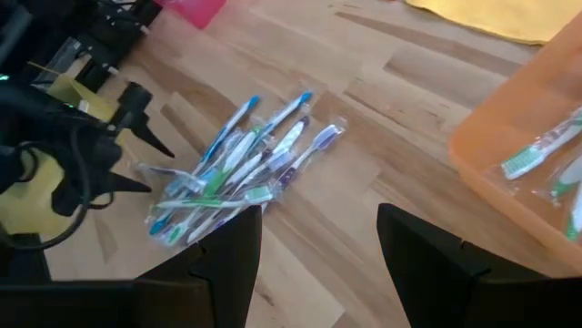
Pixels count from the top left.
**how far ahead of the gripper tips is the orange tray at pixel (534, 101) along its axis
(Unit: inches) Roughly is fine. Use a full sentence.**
The fingertips would draw even with the orange tray at pixel (534, 101) after a forward move of 7 in.

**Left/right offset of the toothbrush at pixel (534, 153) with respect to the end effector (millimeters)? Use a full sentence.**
Taken left-right from the claw, the toothbrush at pixel (534, 153) is located 183 mm right.

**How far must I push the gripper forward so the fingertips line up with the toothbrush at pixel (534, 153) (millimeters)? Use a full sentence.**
Along where the gripper points, the separation between its tips and the toothbrush at pixel (534, 153) is 130 mm.

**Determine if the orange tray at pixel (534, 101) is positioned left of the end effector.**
Nope.

